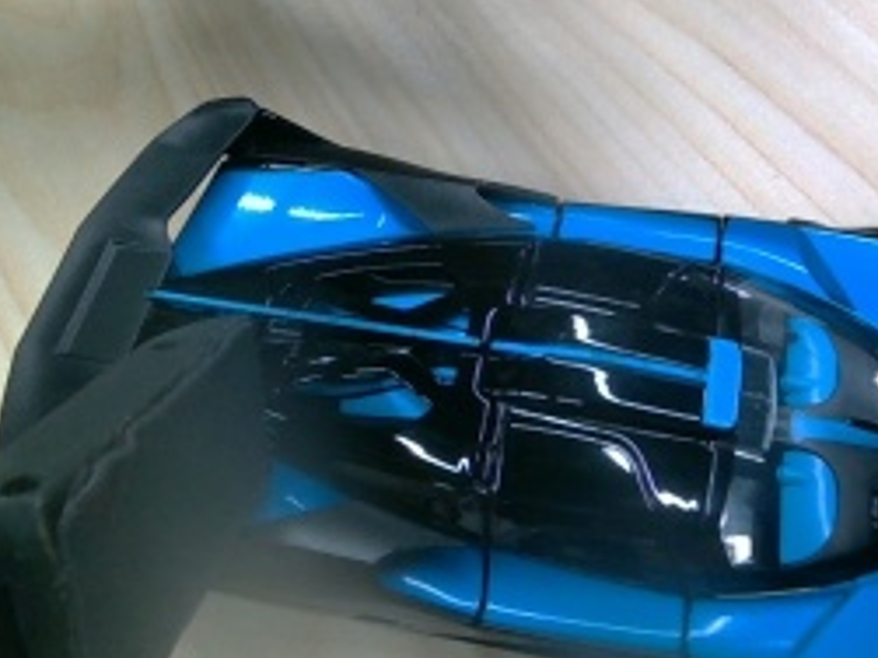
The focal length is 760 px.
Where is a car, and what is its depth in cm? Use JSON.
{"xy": [613, 404], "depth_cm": 9.1}
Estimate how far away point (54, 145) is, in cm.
15.7
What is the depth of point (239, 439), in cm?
7.7
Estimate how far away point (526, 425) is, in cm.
9.1
